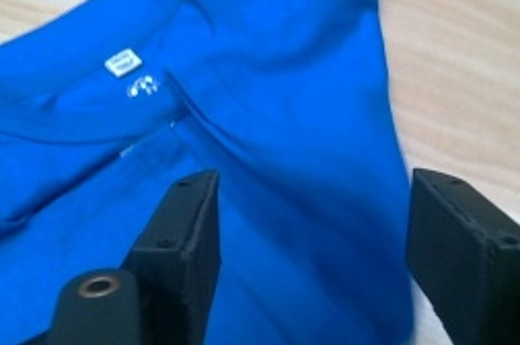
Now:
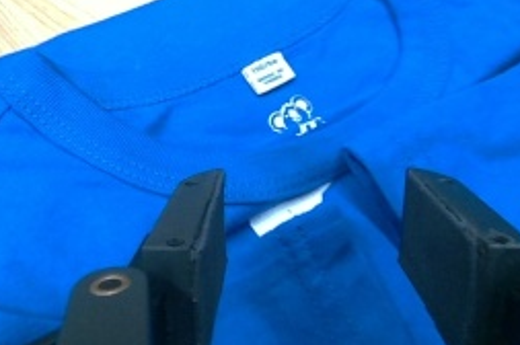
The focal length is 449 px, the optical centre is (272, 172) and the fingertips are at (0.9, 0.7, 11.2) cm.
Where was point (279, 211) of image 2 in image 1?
[138, 142]
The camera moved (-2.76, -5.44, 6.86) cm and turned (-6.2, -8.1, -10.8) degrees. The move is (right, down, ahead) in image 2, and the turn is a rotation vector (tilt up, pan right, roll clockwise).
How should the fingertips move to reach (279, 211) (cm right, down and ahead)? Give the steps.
Match in image 1: (138, 142)
Lens distortion: small
With the camera's turn undone = (138, 142) rotated by (6.2, 8.1, 10.8) degrees = (215, 76)
Shift in y = 76 - 211 = -135 px
Pixels from centre = 76 - 172 = -96 px
Depth = (focal length * move down - pixels from centre * move ahead) / shift = (449 * (-5.44) - (-96) * 6.86) / (-135) = (-2442.56 - (-658.56)) / (-135) = -1784 / (-135) = 13.2 cm
Right of the camera = (x - centre x) * depth / focal length = (279 - 272) * 13.2 / 449 = 0.2 cm
Down from the camera = (y - centre y) * depth / focal length = (211 - 172) * 13.2 / 449 = 1.1 cm
Offset = (right, down, depth) - fingertips = (0.2, 1.1, 13.2) - (0.9, 0.7, 11.2) = (-0.7, 0.4, 2.0) cm
If I closed now, would that point be between the fingertips? no
